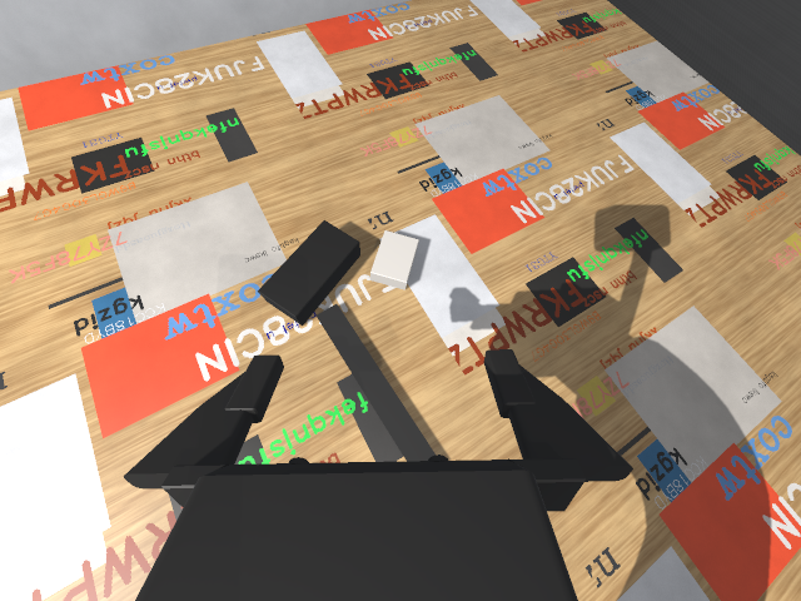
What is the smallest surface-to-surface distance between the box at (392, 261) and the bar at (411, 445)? ~4.1 cm.
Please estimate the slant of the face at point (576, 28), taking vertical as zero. ~90 deg.
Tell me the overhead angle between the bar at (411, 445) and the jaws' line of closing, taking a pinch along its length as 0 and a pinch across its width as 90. ~56 deg.
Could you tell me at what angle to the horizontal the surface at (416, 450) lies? ~0 deg.
